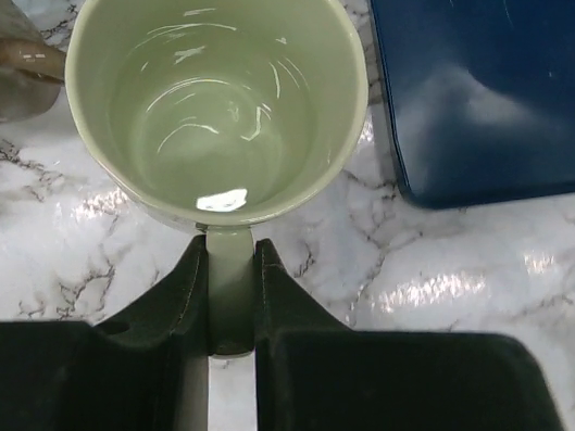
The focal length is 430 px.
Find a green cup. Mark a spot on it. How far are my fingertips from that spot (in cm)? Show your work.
Where the fingertips would meet: at (236, 250), depth: about 14.9 cm
Green cup: at (216, 85), depth: about 17.4 cm
Ahead = object depth - fingertip depth = 17.4 - 14.9 = 2.5 cm
Right of the fingertips: about -0.9 cm
Down from the fingertips: about -6.4 cm
Distance = sqrt(ahead^2 + right^2 + down^2) = sqrt(2.5^2 + (-0.9)^2 + (-6.4)^2) = 6.9 cm
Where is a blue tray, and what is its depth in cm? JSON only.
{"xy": [487, 14], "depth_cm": 20.6}
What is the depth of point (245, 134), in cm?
17.3
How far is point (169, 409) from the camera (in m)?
0.060
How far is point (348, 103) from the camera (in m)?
0.131
